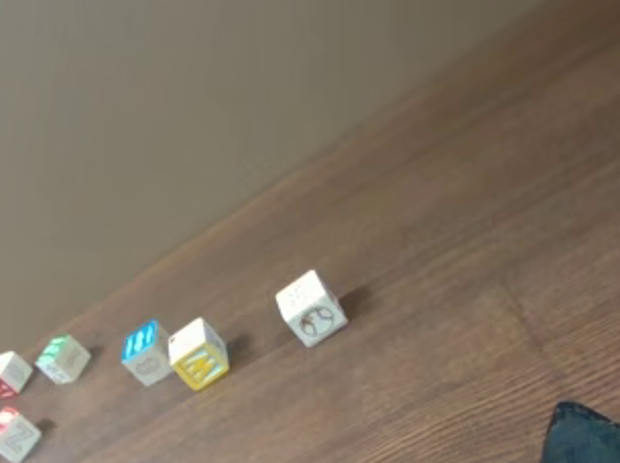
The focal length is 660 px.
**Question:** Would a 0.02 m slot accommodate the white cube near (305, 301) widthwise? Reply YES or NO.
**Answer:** NO

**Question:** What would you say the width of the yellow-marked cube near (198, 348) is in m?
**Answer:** 0.04 m

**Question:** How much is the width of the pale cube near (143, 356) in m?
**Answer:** 0.04 m

